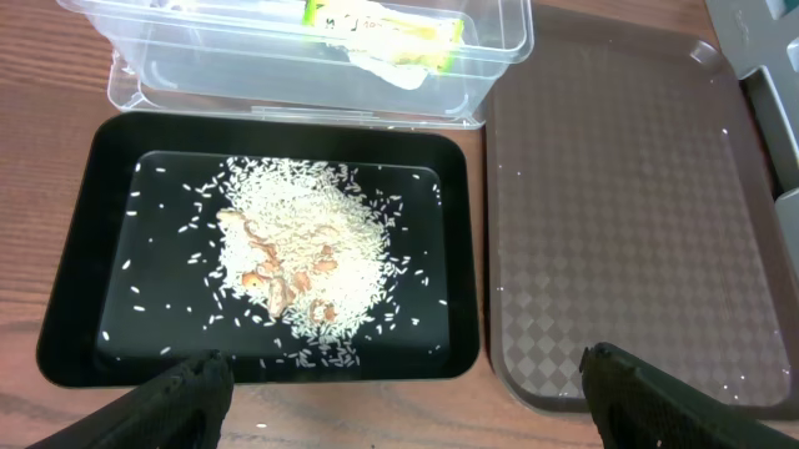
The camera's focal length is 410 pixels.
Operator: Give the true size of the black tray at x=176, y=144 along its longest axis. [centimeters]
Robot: Around 27.2 centimeters long.
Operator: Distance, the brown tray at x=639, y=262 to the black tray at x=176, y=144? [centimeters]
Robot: approx 40.8 centimeters
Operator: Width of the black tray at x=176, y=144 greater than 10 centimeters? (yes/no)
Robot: Yes.
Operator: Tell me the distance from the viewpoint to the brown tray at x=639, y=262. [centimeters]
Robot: About 36.6 centimeters from the camera.
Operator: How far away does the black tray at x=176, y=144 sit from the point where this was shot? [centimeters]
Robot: I'd estimate 31.7 centimeters.
